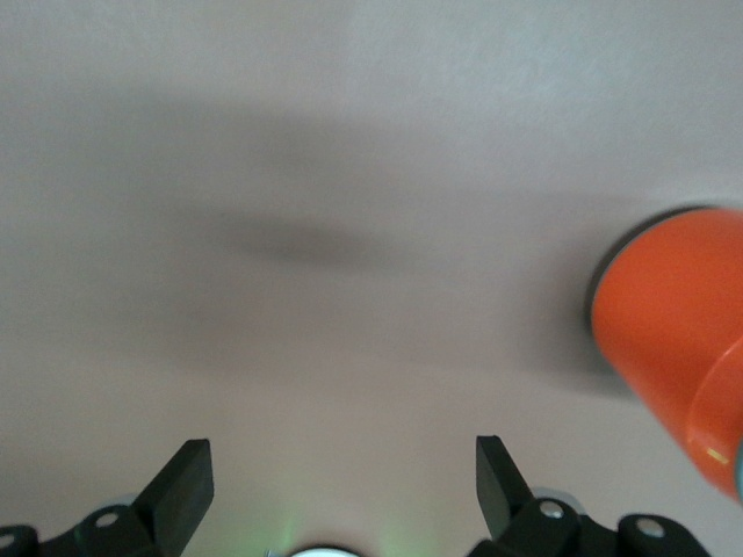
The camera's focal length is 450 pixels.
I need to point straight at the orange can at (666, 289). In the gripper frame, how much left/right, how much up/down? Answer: 0.231 m right; 0.033 m up.
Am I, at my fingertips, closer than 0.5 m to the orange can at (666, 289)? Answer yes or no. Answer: Yes.
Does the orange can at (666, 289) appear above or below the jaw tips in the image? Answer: Above.
